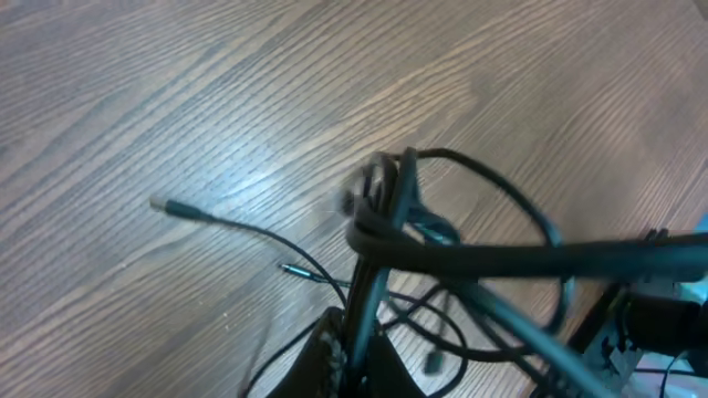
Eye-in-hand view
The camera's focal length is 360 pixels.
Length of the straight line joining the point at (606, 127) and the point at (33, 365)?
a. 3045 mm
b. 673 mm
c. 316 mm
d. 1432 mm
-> b.
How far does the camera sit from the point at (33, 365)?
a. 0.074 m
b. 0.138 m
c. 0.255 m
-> c.
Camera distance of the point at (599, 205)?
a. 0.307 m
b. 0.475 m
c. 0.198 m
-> b.
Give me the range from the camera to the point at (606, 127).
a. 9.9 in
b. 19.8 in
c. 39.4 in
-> b.
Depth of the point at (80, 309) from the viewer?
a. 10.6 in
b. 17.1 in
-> a.
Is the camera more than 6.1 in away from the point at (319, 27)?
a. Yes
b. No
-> a.
